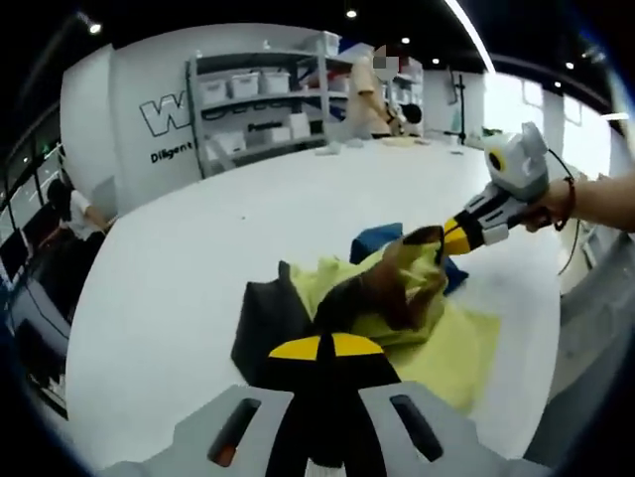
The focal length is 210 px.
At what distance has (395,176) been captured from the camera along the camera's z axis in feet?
1.999

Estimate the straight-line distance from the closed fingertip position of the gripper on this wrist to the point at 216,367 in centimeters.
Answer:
13.4

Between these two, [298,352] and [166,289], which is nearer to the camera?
[298,352]

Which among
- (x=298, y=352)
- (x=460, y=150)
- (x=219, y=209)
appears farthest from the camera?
(x=460, y=150)

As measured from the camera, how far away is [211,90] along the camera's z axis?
1.429 m

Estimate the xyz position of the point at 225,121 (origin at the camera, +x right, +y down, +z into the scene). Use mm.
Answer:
(-1175, -1421, 2103)

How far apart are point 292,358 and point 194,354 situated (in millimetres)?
169

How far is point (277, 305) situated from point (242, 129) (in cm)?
270.8

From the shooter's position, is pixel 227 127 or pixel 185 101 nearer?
pixel 185 101

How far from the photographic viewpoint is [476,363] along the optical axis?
125 millimetres

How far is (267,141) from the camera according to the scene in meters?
2.320

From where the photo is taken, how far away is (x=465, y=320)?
0.579ft

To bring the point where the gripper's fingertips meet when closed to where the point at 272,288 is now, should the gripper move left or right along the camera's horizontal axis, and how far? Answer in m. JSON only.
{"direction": "left", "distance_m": 0.055}

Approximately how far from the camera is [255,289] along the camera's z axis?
9.18 inches

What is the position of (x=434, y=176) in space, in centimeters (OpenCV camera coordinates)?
(37.7, -20.7, 61.5)

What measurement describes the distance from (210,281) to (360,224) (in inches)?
10.53

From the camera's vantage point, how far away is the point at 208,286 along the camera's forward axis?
262 millimetres

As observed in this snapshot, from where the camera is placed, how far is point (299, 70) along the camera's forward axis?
2.378 metres

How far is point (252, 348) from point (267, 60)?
2819 mm

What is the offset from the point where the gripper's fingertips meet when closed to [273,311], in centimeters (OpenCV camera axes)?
(-4.7, 2.5, 7.9)

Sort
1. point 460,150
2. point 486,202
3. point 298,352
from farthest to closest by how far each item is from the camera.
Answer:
point 460,150, point 486,202, point 298,352

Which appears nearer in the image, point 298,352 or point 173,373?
point 298,352

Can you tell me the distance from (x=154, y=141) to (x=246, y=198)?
7.211ft

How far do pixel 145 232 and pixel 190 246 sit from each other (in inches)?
10.41

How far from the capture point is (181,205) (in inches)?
22.93

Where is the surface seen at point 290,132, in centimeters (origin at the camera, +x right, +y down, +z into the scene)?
(-37.2, -124.0, 224.9)

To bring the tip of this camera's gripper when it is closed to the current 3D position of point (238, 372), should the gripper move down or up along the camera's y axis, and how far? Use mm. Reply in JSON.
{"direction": "down", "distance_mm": 77}
